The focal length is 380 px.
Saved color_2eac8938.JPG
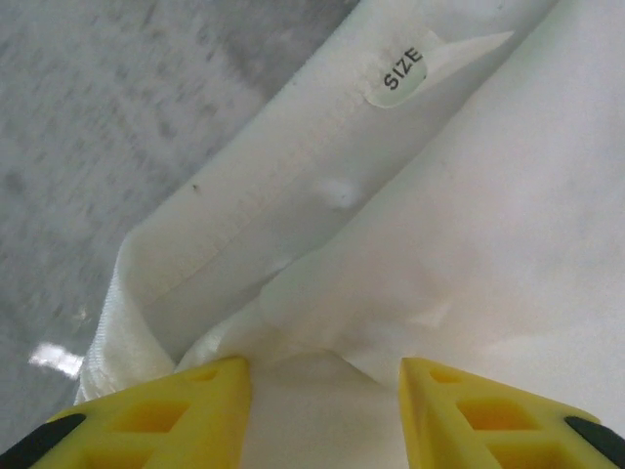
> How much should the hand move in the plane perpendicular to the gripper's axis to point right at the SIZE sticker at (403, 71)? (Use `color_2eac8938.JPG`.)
1.9 cm right; 6.8 cm up
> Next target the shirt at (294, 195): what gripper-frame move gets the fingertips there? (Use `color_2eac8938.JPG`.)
0.7 cm left; 4.1 cm up; 1.7 cm forward
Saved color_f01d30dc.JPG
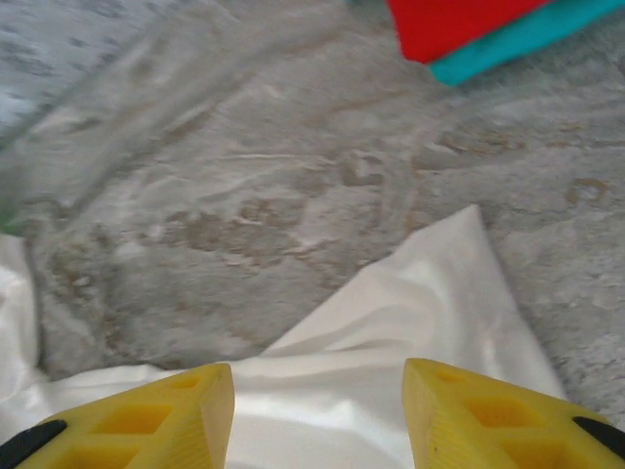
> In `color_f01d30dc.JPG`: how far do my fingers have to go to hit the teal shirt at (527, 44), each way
9.3 cm right; 7.7 cm up; 11.5 cm forward
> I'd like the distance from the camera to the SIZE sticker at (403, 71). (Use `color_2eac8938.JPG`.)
9.3 cm
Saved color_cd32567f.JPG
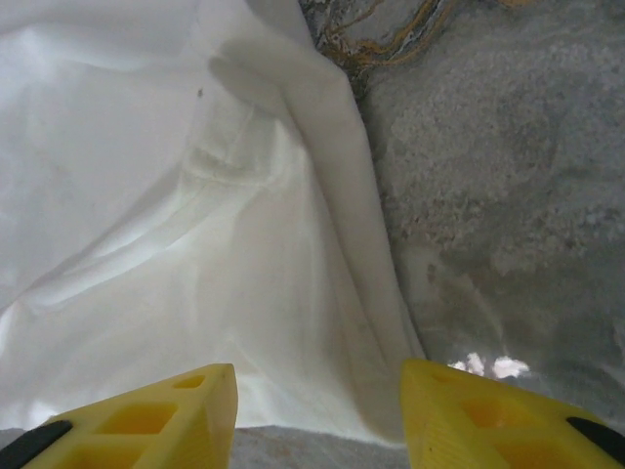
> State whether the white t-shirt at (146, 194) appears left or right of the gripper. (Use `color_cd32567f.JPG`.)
left
